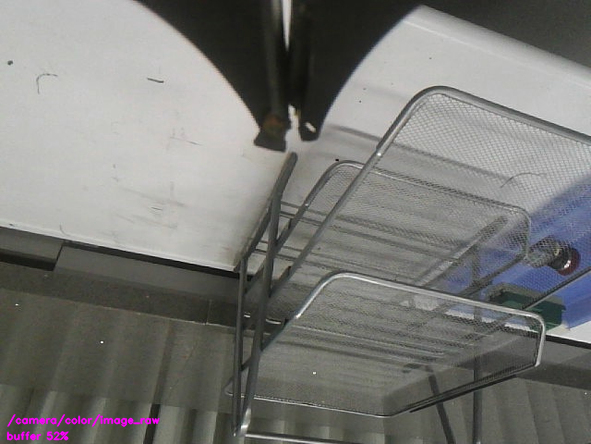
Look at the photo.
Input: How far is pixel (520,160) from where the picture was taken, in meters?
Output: 0.485 m.
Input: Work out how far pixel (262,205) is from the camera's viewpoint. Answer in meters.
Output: 0.577 m.
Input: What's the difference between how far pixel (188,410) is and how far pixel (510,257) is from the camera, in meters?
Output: 0.675 m.
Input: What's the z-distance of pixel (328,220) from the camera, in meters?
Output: 0.394 m.
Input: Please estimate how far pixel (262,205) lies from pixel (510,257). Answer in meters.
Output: 0.311 m.
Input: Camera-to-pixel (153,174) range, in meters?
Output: 0.540 m.
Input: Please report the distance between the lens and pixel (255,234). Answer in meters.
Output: 0.636 m.
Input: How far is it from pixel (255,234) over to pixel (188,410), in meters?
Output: 0.795 m.
